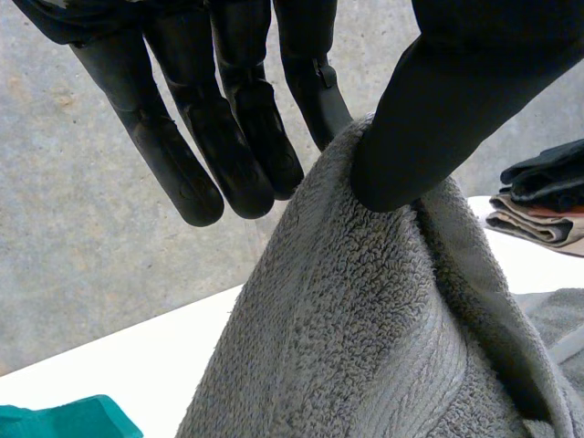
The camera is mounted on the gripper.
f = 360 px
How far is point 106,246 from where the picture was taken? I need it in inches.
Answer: Somewhere near 25.0 in.
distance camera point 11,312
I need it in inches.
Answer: The depth is 23.5 in.
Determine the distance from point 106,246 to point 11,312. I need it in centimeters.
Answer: Around 18.1 cm, point to point.
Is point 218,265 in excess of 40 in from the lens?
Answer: no
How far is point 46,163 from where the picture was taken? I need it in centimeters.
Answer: About 57.3 cm from the camera.
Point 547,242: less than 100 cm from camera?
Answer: yes
